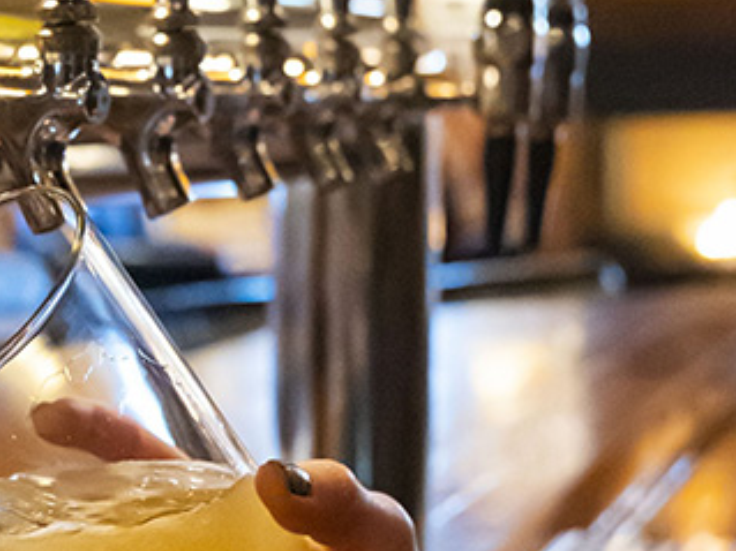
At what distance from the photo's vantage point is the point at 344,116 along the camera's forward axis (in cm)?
94

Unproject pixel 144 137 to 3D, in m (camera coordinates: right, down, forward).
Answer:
(-0.11, -0.07, 0.75)

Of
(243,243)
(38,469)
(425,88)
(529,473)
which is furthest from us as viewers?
(243,243)

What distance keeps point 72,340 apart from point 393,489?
0.66m

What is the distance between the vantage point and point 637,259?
25.5 ft

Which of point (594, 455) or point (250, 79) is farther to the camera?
point (594, 455)

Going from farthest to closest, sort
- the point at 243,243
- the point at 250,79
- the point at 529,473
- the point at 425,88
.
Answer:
the point at 243,243 → the point at 529,473 → the point at 425,88 → the point at 250,79

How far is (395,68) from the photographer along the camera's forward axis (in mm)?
996

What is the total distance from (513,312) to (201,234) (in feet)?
11.7

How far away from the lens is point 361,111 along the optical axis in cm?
96

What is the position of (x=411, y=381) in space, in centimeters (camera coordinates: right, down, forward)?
(3, 8, 124)

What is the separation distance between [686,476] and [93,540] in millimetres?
1602

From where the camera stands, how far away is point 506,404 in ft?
8.64

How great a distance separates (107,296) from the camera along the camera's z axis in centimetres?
63

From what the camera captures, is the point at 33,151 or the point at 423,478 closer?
the point at 33,151

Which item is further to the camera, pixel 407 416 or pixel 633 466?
pixel 633 466

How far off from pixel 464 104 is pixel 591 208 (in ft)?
22.1

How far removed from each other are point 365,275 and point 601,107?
20.8 feet

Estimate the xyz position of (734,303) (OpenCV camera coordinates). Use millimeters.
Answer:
(1000, 74, 4553)

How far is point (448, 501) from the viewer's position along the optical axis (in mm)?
1852

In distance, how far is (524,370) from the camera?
3069mm

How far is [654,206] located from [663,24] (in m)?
1.09

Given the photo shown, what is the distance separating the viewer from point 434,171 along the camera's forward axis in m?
1.33
